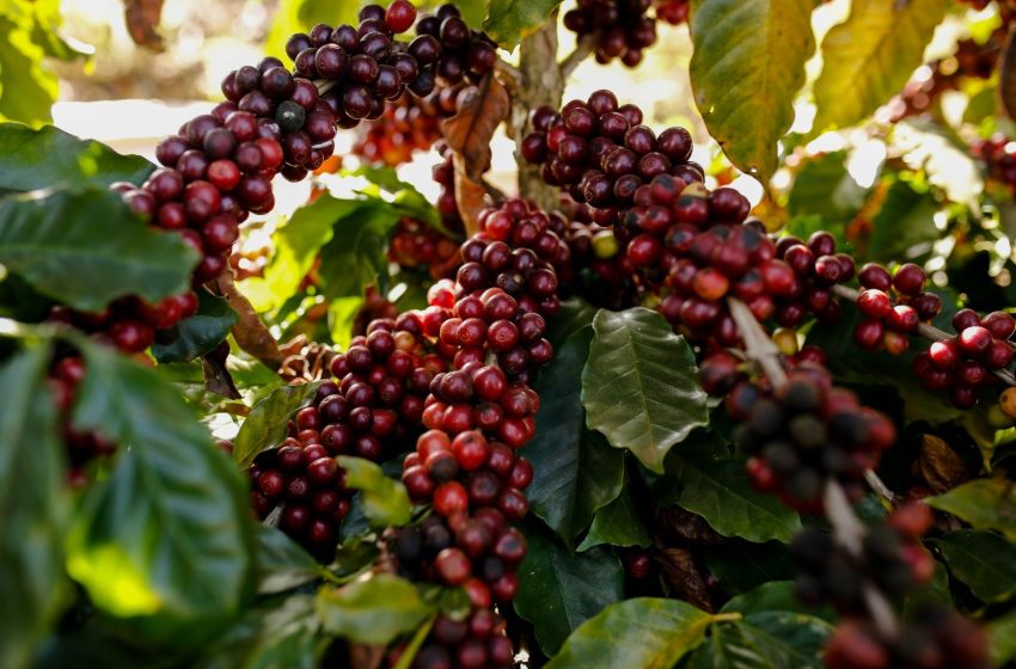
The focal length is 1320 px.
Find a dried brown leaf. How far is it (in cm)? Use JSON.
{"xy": [477, 123], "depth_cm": 64.9}
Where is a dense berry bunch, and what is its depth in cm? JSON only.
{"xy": [605, 153], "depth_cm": 55.1}
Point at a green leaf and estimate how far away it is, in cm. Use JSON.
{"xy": [158, 509], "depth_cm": 40.0}
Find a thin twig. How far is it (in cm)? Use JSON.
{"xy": [854, 547], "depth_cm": 39.3}
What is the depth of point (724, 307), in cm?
46.5
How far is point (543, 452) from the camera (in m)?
0.57
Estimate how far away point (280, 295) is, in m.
0.77
